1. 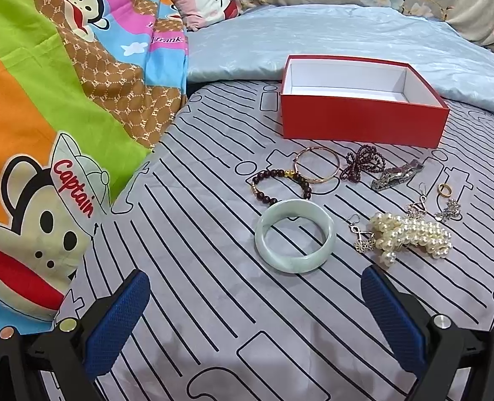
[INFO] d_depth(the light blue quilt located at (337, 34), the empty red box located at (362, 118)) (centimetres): 30.4
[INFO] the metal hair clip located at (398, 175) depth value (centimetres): 25.5
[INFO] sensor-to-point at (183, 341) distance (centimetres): 18.2
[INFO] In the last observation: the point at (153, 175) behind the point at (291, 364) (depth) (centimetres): 15.6
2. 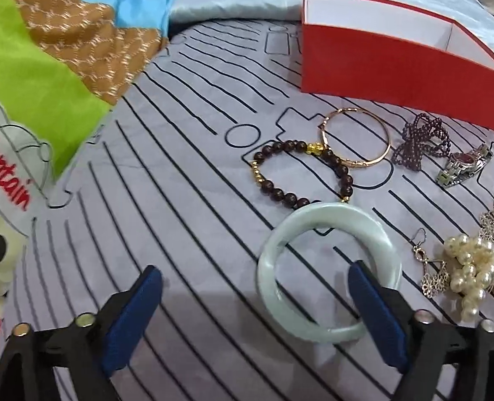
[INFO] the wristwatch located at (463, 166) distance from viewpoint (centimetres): 14.1
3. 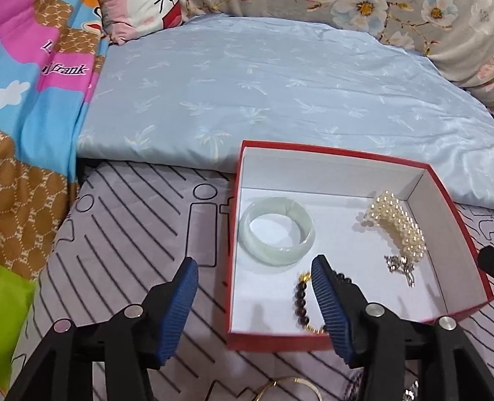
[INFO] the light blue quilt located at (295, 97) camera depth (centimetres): 38.5
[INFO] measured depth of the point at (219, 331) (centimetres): 18.4
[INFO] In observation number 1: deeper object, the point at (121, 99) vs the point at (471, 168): point at (121, 99)
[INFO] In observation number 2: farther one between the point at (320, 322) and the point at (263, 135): point at (263, 135)
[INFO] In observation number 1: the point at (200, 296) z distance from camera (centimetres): 20.8
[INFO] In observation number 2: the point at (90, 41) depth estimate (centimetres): 27.6
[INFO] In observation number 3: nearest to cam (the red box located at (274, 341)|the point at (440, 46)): red box located at (274, 341)
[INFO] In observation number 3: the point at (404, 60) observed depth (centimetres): 71.3
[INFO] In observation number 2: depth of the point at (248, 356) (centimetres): 10.9
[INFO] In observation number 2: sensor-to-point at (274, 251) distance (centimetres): 12.7
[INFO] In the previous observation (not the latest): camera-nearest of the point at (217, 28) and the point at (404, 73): point at (404, 73)
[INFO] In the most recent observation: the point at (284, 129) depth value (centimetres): 31.9
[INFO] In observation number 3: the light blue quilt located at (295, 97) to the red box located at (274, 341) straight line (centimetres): 35.6
